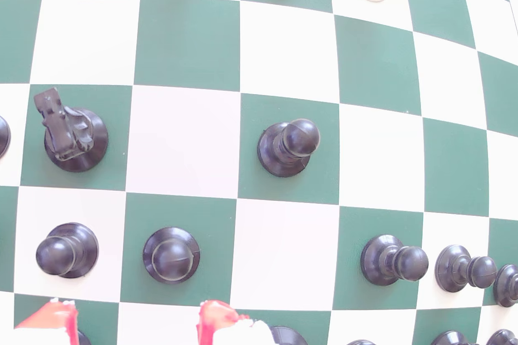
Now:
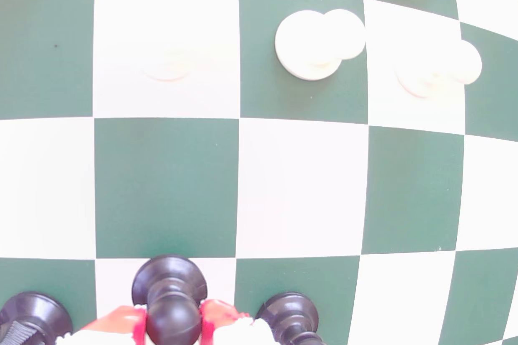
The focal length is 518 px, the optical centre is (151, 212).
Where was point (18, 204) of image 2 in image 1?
[77, 43]
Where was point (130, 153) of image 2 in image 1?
[165, 11]
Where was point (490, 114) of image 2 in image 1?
[440, 18]
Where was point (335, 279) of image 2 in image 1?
[323, 119]
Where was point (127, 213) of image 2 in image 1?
[160, 52]
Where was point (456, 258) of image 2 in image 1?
[427, 123]
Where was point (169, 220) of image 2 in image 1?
[192, 58]
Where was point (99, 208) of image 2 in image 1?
[139, 47]
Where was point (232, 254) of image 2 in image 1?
[239, 88]
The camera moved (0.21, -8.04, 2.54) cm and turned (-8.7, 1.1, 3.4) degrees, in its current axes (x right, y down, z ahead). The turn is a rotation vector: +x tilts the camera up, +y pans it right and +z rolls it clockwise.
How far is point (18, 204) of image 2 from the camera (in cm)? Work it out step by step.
In image 1: (77, 43)
Lens distortion: too large to triangulate
Depth: about 13.3 cm
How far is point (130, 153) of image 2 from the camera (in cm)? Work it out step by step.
In image 1: (165, 11)
Lens distortion: too large to triangulate
Depth: about 13.1 cm
